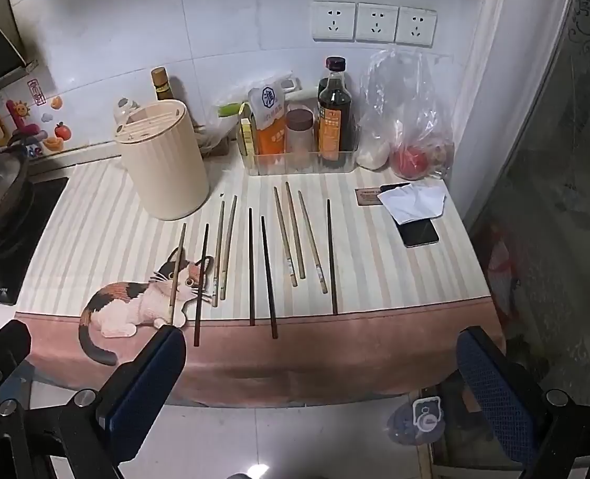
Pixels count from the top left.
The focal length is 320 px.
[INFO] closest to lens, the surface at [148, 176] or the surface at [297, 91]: The surface at [148, 176]
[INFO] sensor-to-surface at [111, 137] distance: 72.8 centimetres
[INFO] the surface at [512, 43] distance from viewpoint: 40.3 centimetres
